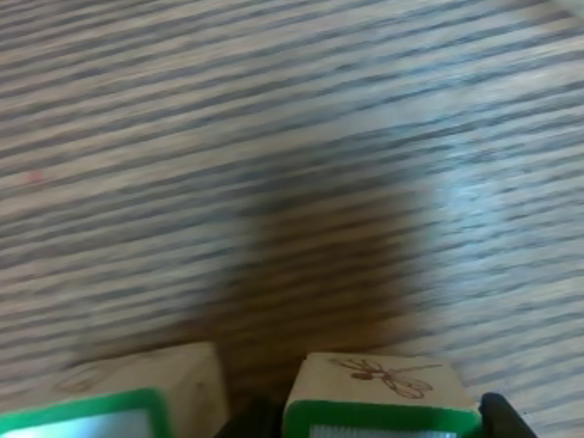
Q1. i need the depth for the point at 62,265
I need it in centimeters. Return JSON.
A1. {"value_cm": 11.9}

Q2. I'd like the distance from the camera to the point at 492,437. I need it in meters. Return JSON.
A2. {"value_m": 0.074}

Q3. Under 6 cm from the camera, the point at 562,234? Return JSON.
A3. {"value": false}

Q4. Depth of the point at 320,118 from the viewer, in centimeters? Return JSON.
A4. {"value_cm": 11.3}

